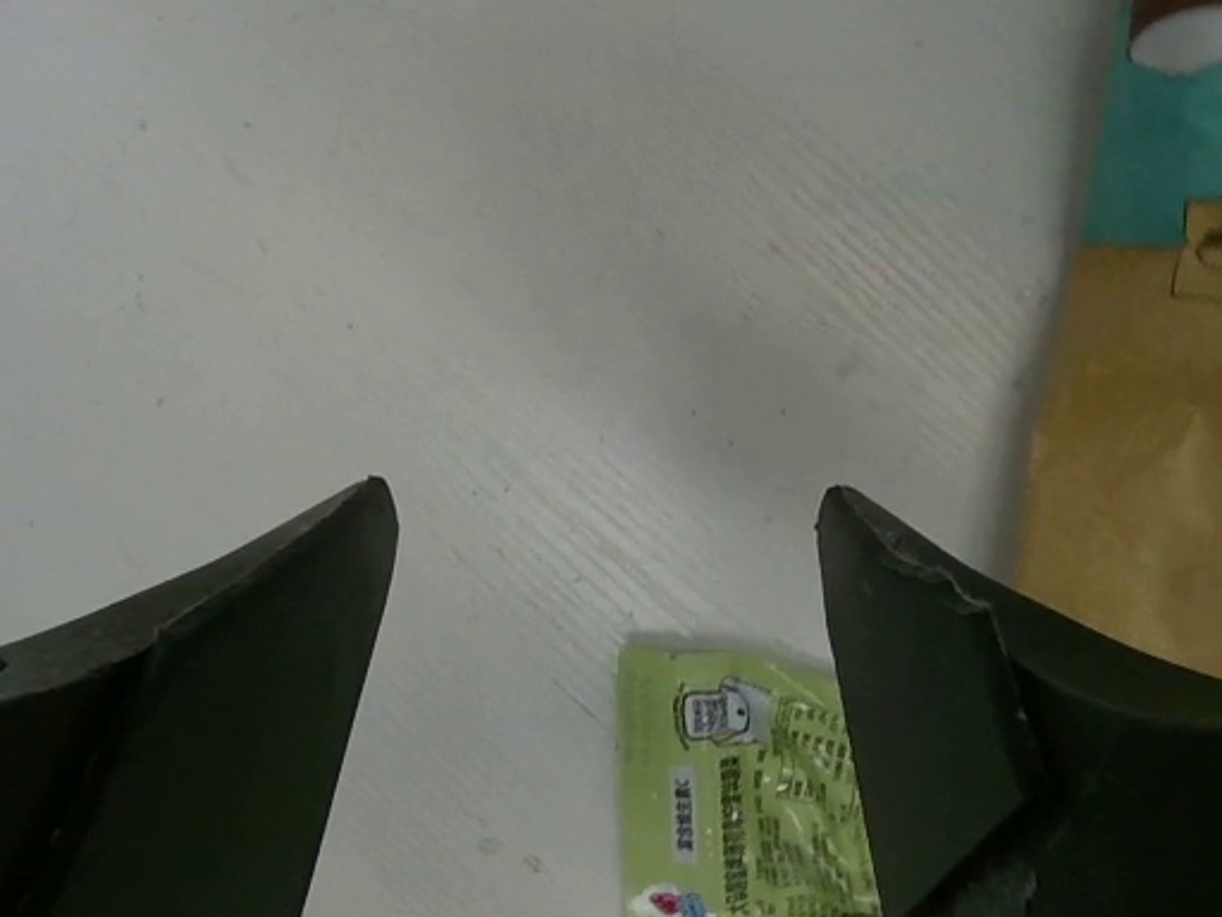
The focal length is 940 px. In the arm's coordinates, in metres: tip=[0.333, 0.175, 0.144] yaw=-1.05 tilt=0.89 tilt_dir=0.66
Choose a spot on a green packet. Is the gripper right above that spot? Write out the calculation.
Green packet: pixel (743, 808)
Going straight down, the gripper lands at: (696, 458)
Offset right in the image ≈ 0.015 m
Offset up in the image ≈ -0.103 m
Image right, in the arm's axes = (cos(yaw), sin(yaw)) = (cos(-1.05), sin(-1.05)) = (0.498, -0.867)
Image up, in the arm's axes = (-sin(yaw), cos(yaw)) = (0.867, 0.498)
Move = offset right × image right + offset up × image up = 0.015 × (0.498, -0.867) + (-0.103) × (0.867, 0.498) = (-0.082, -0.064) m
Target = tip + move = (0.333, 0.175) + (-0.082, -0.064) = (0.251, 0.111) m
Distance to move = √((-0.082)² + (-0.064)²) = 0.104 m
Lined up (within 0.02 m)? 0.104 ≥ 0.02, so no
